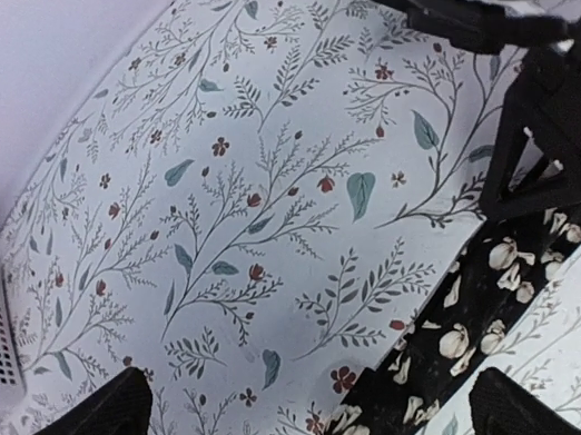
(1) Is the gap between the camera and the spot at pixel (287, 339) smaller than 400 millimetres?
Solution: yes
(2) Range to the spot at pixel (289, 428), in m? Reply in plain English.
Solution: The camera sees the spot at pixel (289, 428) at a depth of 0.223 metres.
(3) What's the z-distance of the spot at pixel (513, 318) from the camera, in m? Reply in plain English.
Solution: The spot at pixel (513, 318) is at a depth of 0.184 metres.
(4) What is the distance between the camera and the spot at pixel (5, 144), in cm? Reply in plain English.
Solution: Relative to the camera, the spot at pixel (5, 144) sits at a depth of 39.3 centimetres.
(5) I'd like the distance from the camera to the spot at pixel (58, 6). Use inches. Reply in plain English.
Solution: From the lens, the spot at pixel (58, 6) is about 13.1 inches away.
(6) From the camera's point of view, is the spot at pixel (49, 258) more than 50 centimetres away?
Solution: no
